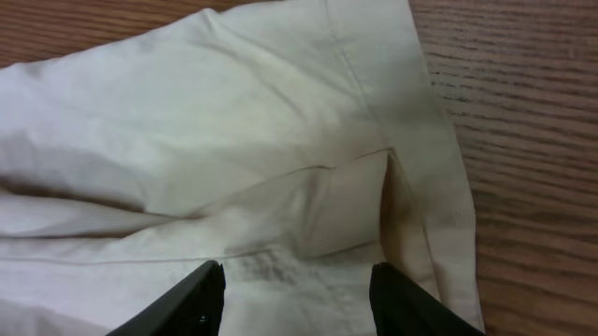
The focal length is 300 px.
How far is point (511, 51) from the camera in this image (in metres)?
0.120

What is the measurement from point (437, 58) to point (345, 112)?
45mm

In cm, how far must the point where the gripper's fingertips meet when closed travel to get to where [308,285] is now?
5.2

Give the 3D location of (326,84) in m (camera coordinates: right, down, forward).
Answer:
(0.014, -0.038, 0.140)

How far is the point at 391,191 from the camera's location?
13.5 centimetres

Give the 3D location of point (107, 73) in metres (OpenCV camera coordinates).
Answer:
(-0.105, -0.052, 0.167)

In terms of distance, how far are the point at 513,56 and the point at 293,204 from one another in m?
0.110

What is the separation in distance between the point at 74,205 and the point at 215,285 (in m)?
0.144

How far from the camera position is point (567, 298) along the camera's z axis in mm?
120

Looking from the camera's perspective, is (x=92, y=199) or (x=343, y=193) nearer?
(x=343, y=193)

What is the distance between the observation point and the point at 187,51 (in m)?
0.153

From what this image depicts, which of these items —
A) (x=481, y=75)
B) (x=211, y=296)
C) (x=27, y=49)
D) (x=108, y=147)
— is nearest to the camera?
(x=211, y=296)

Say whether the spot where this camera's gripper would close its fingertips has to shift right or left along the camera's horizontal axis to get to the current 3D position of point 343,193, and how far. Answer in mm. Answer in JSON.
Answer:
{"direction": "right", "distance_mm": 22}

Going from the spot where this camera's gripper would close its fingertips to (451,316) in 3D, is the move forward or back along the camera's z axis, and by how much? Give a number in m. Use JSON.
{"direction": "back", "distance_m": 0.035}

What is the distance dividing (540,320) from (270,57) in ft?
0.534

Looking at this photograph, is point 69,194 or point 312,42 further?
point 69,194

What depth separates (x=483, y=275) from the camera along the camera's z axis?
0.129 m

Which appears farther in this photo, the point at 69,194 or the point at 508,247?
the point at 69,194

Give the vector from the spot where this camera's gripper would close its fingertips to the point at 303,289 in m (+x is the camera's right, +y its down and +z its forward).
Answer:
(0.003, 0.023, 0.048)

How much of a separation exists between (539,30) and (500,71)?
0.019m

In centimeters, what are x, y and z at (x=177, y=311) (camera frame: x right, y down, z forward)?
(-2.5, 3.0, 6.2)

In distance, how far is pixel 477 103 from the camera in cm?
12.5

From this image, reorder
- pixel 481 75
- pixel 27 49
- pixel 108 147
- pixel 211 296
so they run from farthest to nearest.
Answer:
pixel 27 49
pixel 108 147
pixel 481 75
pixel 211 296

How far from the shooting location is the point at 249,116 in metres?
0.151

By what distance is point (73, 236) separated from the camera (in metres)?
0.180

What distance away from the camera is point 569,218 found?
11.8 centimetres

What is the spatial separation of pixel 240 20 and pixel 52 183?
6.46 inches
